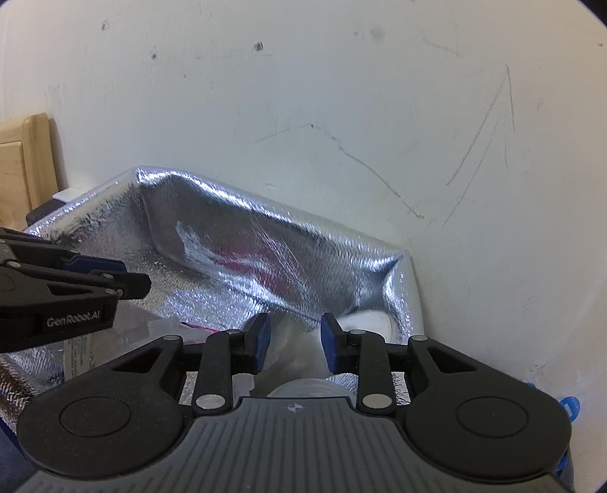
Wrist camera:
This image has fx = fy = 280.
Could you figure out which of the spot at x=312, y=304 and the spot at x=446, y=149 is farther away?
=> It's the spot at x=312, y=304.
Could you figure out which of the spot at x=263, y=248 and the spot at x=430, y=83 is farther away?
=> It's the spot at x=263, y=248.
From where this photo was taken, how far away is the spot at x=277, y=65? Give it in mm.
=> 206mm from the camera.
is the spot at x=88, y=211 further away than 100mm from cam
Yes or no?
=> yes
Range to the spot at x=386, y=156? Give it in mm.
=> 220mm or so.
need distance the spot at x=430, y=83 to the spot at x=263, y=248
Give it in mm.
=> Roughly 208mm in a straight line.
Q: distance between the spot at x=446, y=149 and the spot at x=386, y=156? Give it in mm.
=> Estimated: 52mm.
